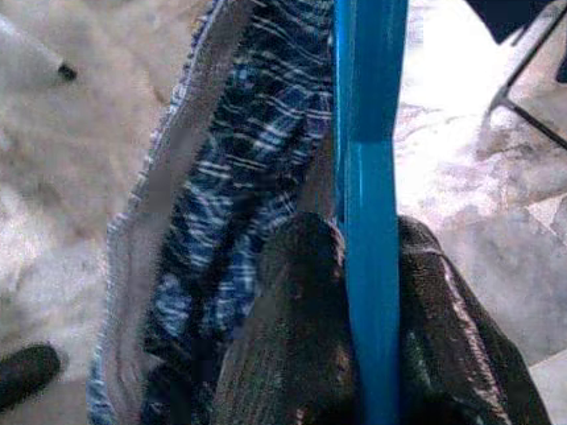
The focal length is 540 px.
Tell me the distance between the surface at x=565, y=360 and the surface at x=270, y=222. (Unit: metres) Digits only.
0.922

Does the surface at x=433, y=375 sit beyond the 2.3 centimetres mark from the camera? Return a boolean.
true

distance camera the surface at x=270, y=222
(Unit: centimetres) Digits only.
16.3

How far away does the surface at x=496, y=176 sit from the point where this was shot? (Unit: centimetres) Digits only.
114.0

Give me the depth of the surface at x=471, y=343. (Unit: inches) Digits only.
2.4

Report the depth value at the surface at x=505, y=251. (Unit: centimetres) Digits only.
101.8

